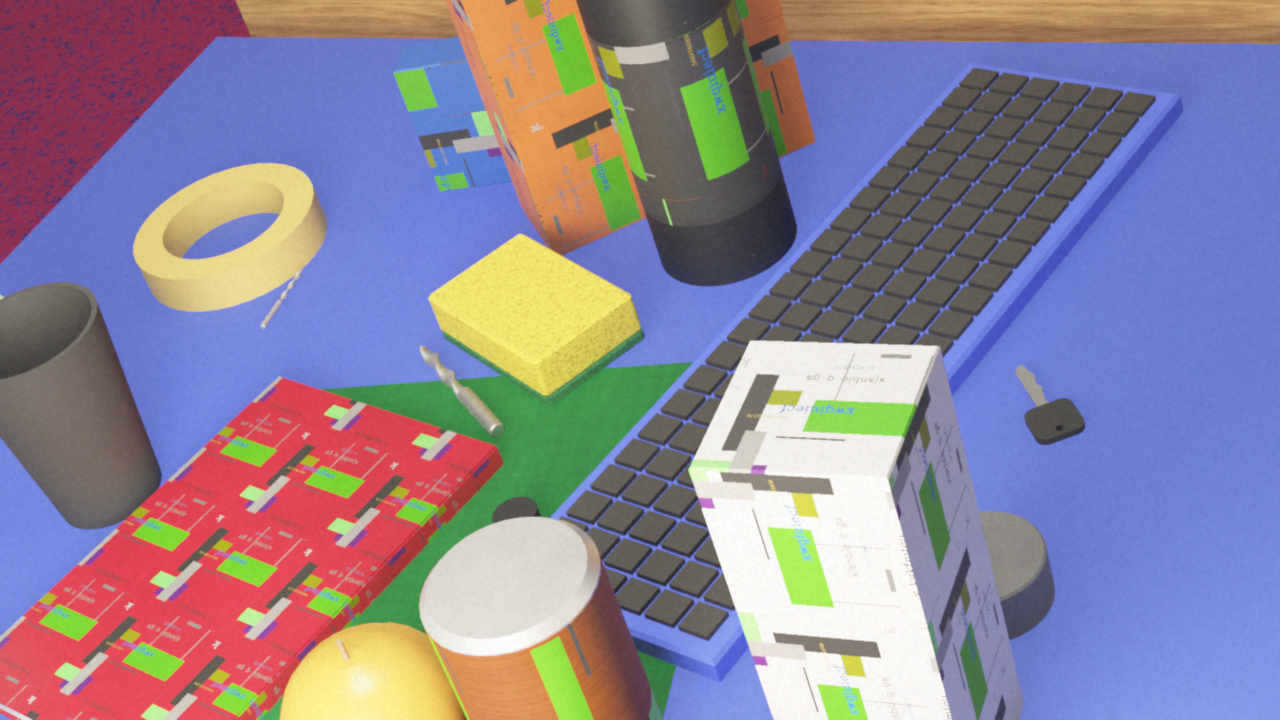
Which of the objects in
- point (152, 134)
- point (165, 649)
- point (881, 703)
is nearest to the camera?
point (881, 703)

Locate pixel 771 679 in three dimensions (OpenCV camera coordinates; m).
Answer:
(0.049, 0.119, 0.815)

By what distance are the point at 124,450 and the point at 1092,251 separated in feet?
1.636

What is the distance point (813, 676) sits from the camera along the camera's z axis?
80.5 centimetres

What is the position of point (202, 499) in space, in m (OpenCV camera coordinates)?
(-0.222, 0.071, 1.110)

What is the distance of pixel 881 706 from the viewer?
803mm

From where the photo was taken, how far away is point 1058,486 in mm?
971

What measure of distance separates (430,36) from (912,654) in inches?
33.15

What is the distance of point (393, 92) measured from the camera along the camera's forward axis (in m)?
1.408

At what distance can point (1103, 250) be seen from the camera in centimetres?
109.1

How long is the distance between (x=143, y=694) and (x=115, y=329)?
33.0cm

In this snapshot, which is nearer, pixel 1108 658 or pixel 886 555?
pixel 886 555

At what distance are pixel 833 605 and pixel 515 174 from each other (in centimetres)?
50.1

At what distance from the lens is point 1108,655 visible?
88.9 cm

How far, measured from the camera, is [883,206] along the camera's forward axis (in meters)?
1.140

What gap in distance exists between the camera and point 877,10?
1341 mm

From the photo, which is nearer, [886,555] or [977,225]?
[886,555]
